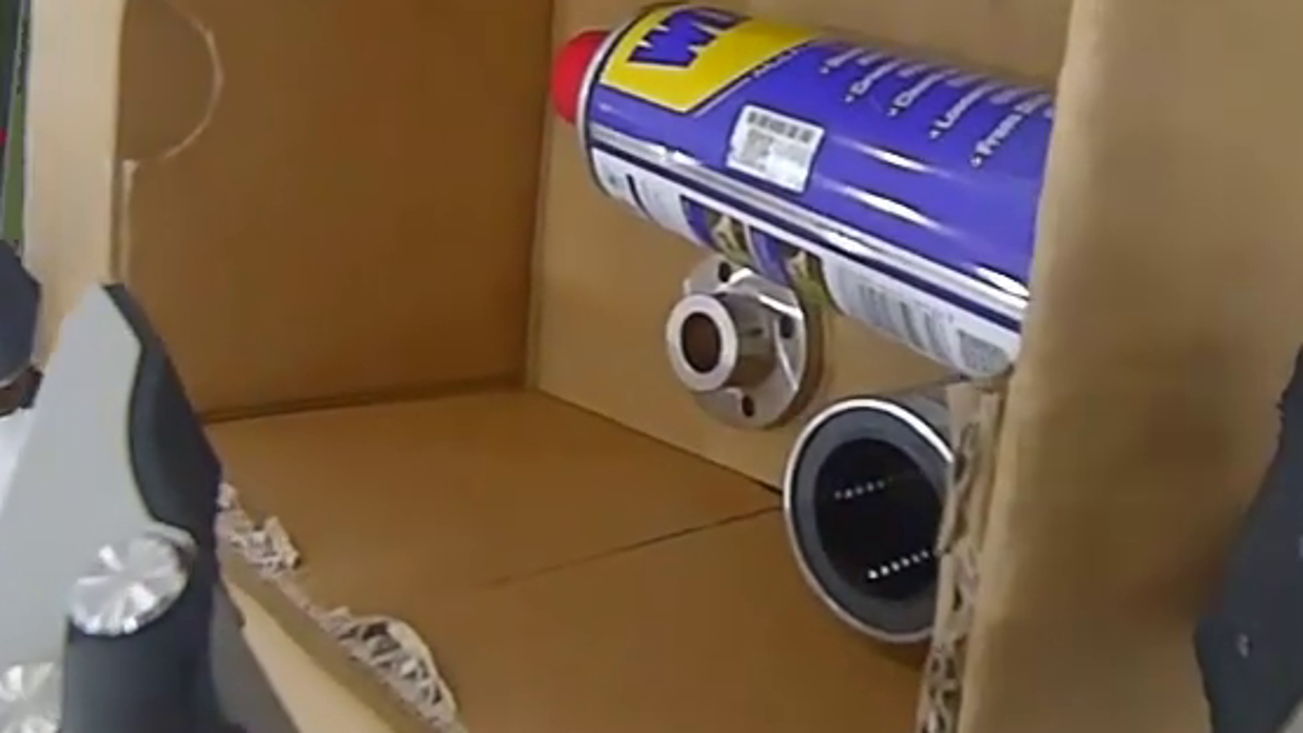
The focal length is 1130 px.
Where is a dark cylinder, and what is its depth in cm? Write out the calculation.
Position in the image: (876, 510)
Endpoints: (867, 395), (867, 637)
Apparent size = 637 - 395 = 242 px
Physical size ≈ 5.1 cm
Depth = focal length × physical size / apparent size = 1130 × 5.1 / 242 = 23.8 cm
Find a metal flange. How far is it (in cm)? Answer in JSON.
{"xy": [738, 339], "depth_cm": 33.7}
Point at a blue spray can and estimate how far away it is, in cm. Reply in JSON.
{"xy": [818, 139], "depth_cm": 25.1}
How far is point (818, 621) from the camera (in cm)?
26.6
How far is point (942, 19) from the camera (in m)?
0.305
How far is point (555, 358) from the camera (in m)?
0.435
